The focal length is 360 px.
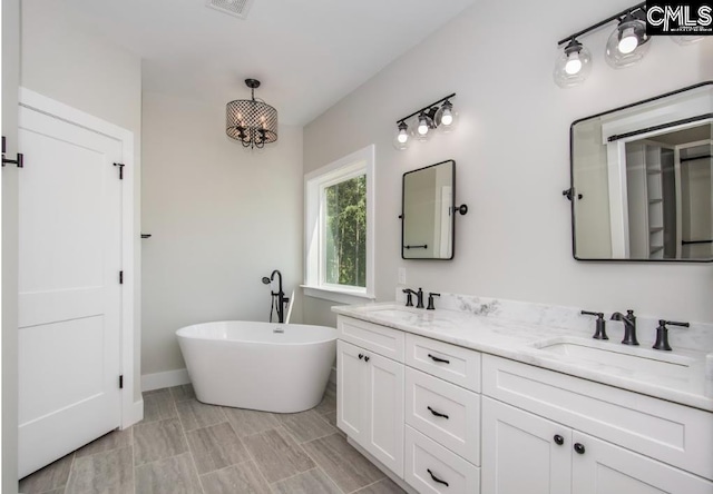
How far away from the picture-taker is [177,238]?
11.2 ft

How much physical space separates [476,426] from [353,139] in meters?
2.52

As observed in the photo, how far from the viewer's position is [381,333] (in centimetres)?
200

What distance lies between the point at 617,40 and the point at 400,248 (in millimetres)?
1671

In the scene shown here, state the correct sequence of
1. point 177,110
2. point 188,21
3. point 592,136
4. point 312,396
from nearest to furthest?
point 592,136
point 188,21
point 312,396
point 177,110

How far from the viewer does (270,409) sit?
2.81 m

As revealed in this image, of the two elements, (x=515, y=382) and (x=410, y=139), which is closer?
(x=515, y=382)

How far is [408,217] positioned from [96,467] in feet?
8.07

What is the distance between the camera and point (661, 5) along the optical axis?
132 cm

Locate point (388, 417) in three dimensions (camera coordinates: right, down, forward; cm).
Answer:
(17, 92, 192)

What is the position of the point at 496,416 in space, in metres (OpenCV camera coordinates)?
(0.53, 0.65, 1.36)

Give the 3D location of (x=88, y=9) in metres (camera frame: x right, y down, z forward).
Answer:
(-1.65, -1.47, 2.21)

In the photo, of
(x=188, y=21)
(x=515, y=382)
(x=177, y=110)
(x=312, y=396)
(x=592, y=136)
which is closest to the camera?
(x=515, y=382)

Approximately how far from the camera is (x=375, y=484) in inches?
76.1

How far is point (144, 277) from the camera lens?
3.25 m

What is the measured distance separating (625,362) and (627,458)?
42cm

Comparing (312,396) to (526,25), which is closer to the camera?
(526,25)

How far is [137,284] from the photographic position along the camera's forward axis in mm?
2713

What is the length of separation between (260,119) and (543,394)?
275 cm

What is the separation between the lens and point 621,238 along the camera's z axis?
1.48m

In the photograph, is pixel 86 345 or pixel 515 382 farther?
pixel 86 345

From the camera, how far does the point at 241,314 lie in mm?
3736

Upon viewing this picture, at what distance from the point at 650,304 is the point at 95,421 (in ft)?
10.4
